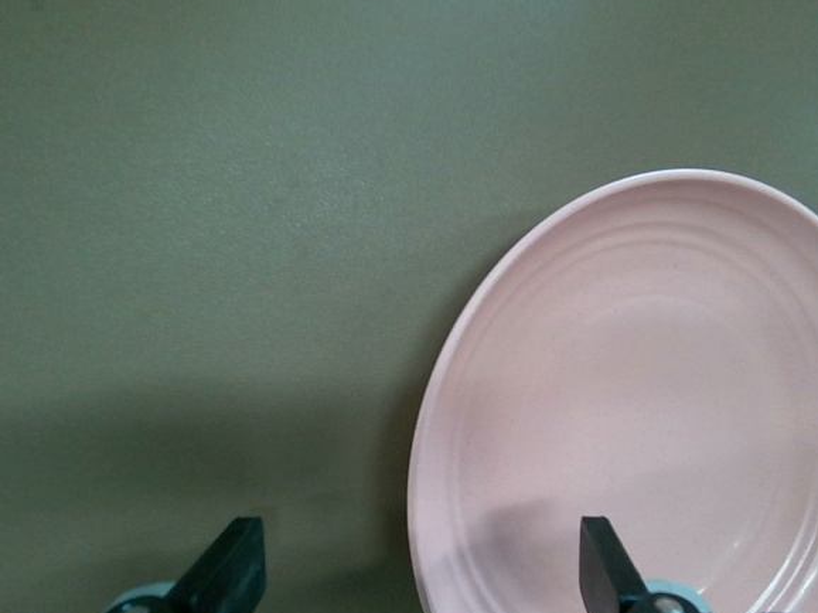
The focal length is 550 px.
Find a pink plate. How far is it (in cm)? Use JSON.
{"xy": [665, 416], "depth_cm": 20.0}
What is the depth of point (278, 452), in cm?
16.1
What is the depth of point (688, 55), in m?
0.203
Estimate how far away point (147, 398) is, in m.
0.150
